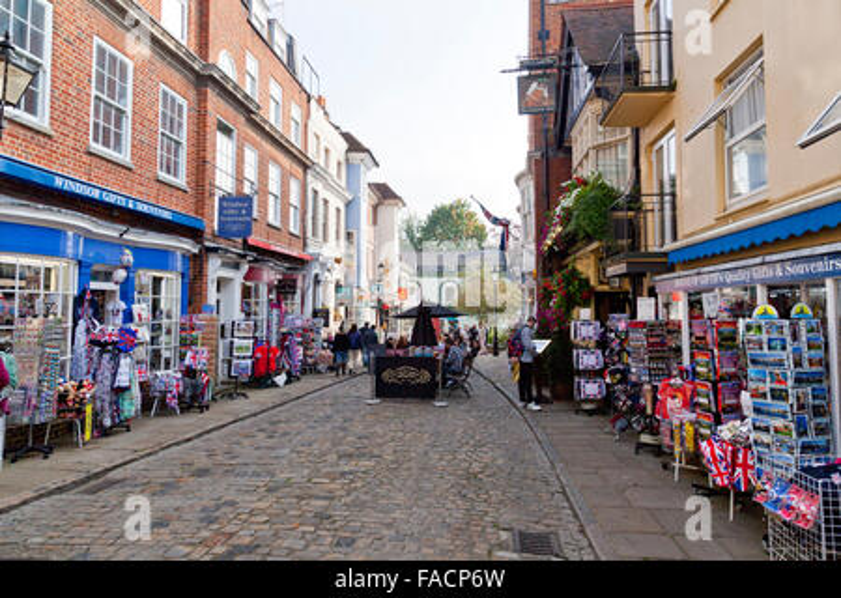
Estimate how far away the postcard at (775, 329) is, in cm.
443.6
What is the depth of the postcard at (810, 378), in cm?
437.1
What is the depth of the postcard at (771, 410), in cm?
442.2
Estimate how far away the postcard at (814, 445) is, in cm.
430.5
